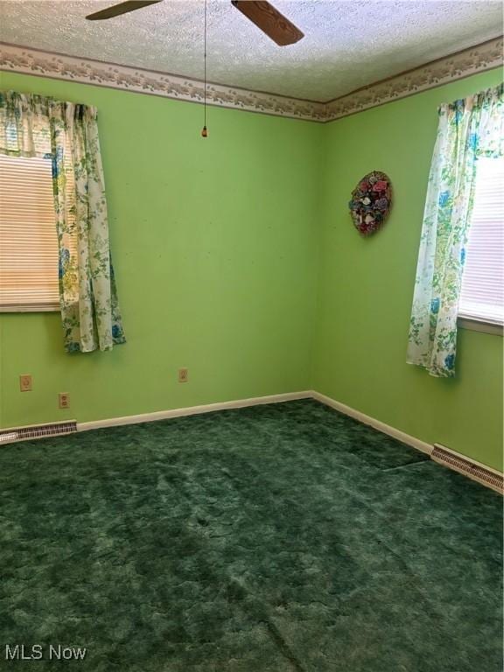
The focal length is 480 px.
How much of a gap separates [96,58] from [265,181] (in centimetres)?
152

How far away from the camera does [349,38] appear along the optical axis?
9.12ft

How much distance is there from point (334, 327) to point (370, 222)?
98 cm

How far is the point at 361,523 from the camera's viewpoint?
249 centimetres

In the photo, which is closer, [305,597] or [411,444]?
[305,597]

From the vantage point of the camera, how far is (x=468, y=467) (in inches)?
119

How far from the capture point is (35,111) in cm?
308

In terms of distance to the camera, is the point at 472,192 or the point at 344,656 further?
the point at 472,192

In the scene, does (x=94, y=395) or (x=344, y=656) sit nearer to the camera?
(x=344, y=656)

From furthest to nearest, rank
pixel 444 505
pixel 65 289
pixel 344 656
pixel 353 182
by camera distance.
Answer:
pixel 353 182
pixel 65 289
pixel 444 505
pixel 344 656

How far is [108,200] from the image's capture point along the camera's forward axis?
3.45 m

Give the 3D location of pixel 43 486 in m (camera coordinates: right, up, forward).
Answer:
(-1.22, -0.88, 2.78)

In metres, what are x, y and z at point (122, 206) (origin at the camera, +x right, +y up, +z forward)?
(-0.95, 0.95, 3.51)

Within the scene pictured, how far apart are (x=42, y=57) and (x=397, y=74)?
240cm

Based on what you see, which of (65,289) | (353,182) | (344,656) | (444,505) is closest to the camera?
(344,656)

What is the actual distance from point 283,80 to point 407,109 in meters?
0.93

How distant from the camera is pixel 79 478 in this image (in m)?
2.88

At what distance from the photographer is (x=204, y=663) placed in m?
1.64

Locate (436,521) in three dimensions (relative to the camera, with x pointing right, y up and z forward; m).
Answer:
(0.98, -0.99, 2.54)

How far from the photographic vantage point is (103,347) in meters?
3.44

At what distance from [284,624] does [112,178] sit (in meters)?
2.99

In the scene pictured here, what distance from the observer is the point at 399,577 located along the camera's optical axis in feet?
6.90

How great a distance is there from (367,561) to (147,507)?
1.17m
